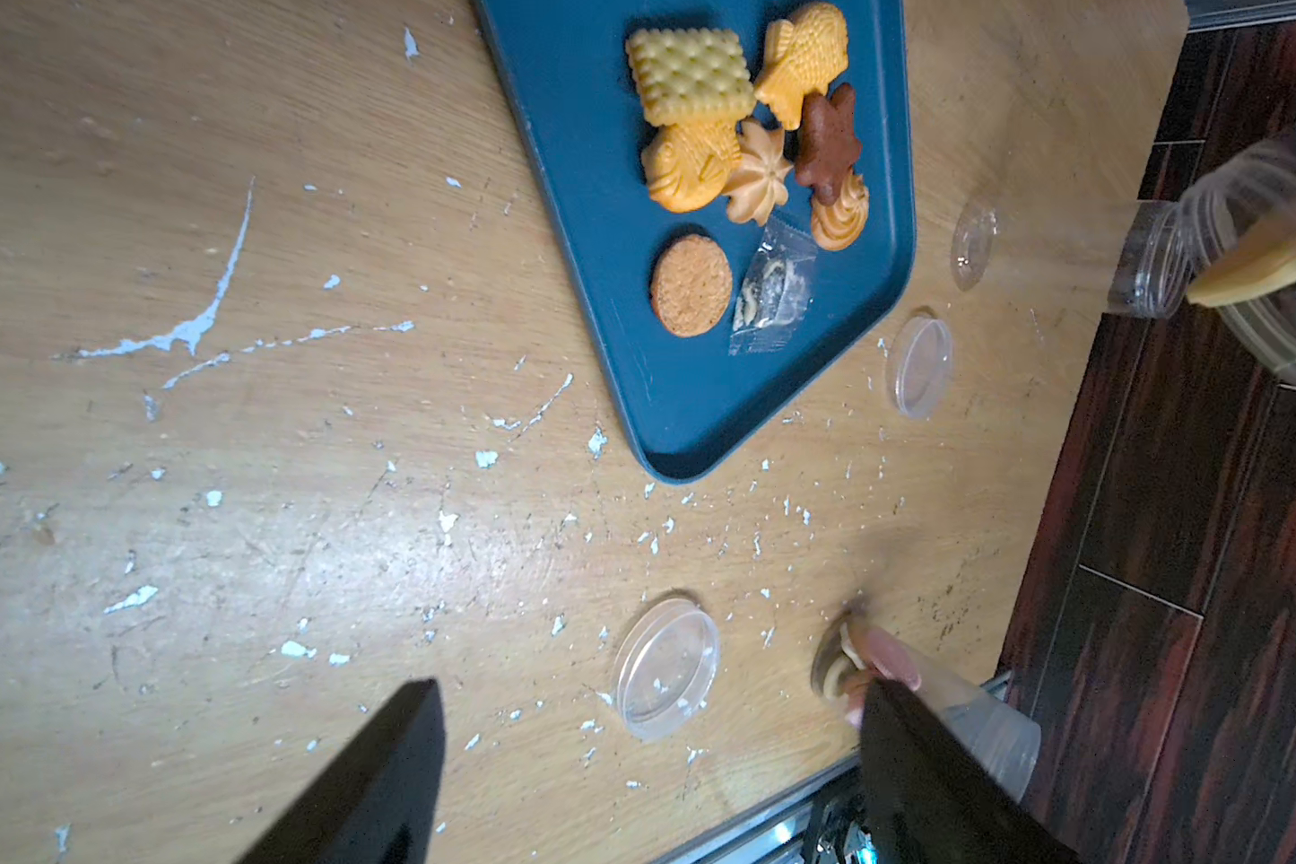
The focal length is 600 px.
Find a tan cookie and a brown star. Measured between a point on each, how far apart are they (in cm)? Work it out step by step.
Tan cookie: at (689, 279), depth: about 26.1 cm
Brown star: at (827, 159), depth: about 28.5 cm
Difference across the image: about 8.8 cm
Depth difference = 28.5 - 26.1 = 2.4 cm
Straight-line distance = sqrt(difference across the image^2 + depth difference^2) = sqrt(8.8^2 + 2.4^2) = 9.1 cm
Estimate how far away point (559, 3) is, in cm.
20.6
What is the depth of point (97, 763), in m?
0.17
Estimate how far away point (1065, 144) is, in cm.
50.7
